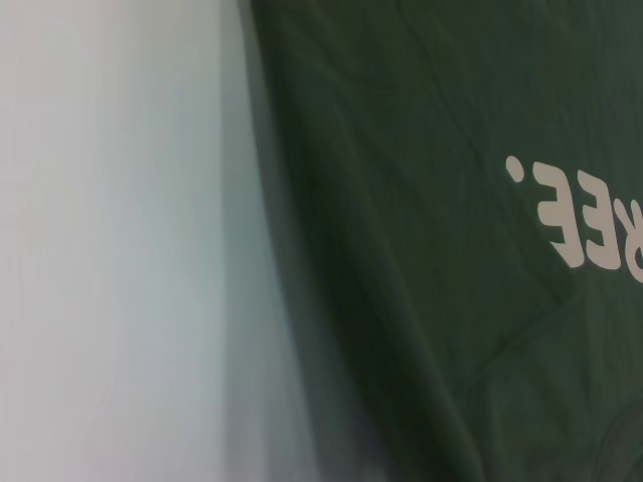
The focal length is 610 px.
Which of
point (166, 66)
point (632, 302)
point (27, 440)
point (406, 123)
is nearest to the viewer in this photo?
point (27, 440)

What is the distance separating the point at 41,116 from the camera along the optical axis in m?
0.163

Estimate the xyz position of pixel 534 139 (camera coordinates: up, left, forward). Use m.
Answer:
(0.053, -0.109, 0.304)

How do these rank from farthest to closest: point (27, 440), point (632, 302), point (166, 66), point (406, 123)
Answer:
1. point (632, 302)
2. point (406, 123)
3. point (166, 66)
4. point (27, 440)

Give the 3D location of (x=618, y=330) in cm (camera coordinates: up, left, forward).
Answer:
(-4.3, -15.2, 30.9)

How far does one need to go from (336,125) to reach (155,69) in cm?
6.6

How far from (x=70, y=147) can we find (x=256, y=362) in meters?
0.080

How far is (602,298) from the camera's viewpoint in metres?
0.307

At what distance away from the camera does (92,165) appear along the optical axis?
0.168m

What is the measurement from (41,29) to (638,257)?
12.42 inches

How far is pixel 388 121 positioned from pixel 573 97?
15.6cm

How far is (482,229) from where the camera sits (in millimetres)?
259

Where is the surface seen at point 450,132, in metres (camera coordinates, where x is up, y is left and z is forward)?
(0.048, -0.058, 0.262)

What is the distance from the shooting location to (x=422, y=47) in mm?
262

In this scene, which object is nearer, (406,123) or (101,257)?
(101,257)

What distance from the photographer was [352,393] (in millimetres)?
204

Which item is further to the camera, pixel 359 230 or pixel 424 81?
pixel 424 81

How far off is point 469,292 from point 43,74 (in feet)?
0.550

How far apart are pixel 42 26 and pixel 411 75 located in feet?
0.467

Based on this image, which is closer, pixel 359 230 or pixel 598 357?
pixel 359 230

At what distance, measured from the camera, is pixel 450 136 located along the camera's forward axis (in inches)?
10.28

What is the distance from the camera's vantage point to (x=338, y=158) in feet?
0.711

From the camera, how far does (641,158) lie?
1.230 feet
